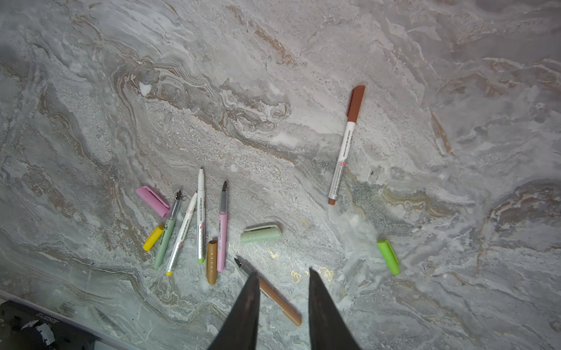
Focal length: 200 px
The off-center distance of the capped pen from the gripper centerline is 3.2 in right.
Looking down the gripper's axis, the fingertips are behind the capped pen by 6.7 in.
